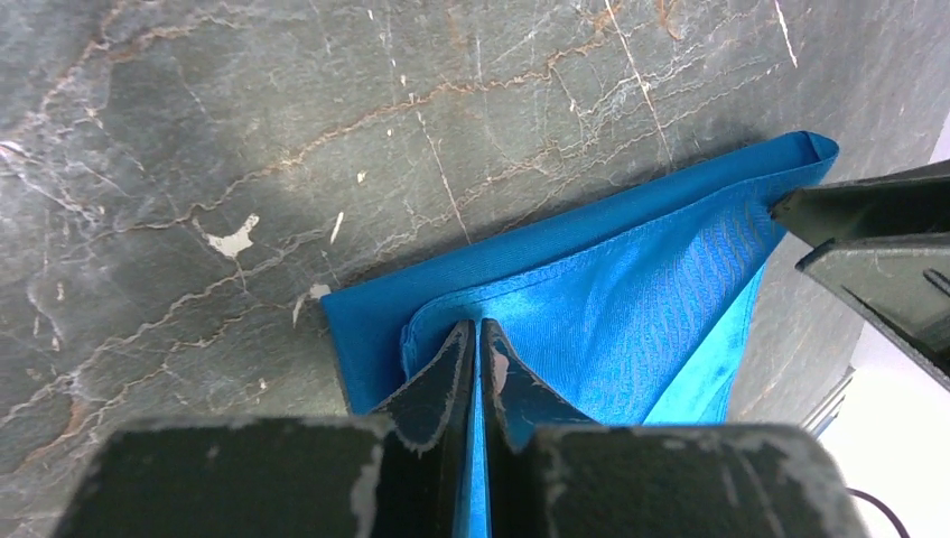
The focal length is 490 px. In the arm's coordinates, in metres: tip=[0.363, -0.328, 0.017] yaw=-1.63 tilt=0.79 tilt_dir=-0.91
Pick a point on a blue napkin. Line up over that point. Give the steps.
Blue napkin: at (615, 286)
Spot straight below the gripper: (465, 323)
Offset right in the picture ≈ 0.070 m
Offset up in the picture ≈ -0.005 m (measured in the arm's xy plane; from this camera angle, the point appears above the landing spot)
Picture right, in the arm's axes = (cos(yaw), sin(yaw)) = (cos(-1.63), sin(-1.63)) = (-0.059, -0.998)
Picture up, in the arm's axes = (-sin(yaw), cos(yaw)) = (0.998, -0.059)
Move = offset right × picture right + offset up × picture up = 0.070 × (-0.059, -0.998) + (-0.005) × (0.998, -0.059) = (-0.009, -0.070) m
Target = tip + move = (0.363, -0.328) + (-0.009, -0.070) = (0.354, -0.398) m
Distance to move = √((-0.009)² + (-0.070)²) = 0.071 m
Lined up to begin with (within 0.02 m)? 0.071 ≥ 0.02, so no
